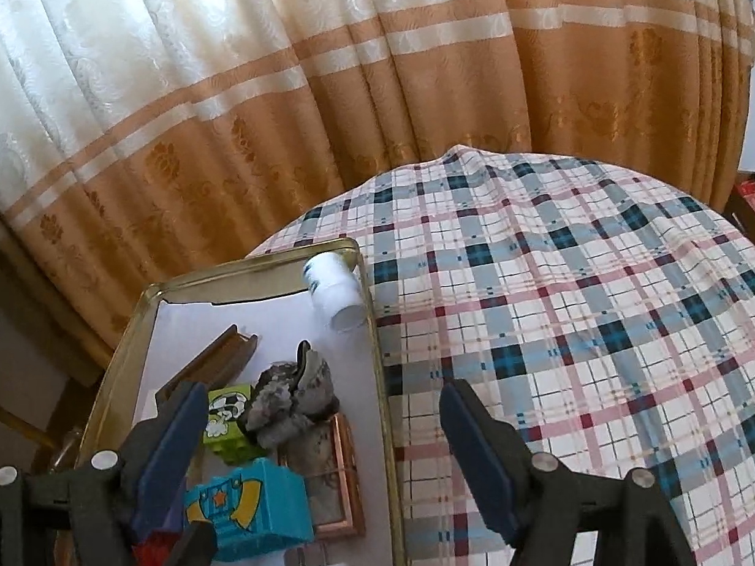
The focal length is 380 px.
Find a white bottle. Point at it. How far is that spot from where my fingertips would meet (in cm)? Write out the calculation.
Where the fingertips would meet: pixel (325, 387), depth ≈ 12.9 cm
White bottle: pixel (334, 287), depth ≈ 27.5 cm
Forward = object depth - fingertip depth = 27.5 - 12.9 = 14.6 cm
Right of the fingertips ≈ 0.8 cm
Down from the fingertips ≈ -3.4 cm
Straight-line distance = √(forward² + right² + down²) = √(14.6² + 0.8² + (-3.4)²) = 15.0 cm
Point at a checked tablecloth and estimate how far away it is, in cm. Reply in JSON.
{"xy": [594, 352], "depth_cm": 19.6}
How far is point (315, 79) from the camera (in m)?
0.513
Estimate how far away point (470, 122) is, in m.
0.504
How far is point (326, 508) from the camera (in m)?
0.166
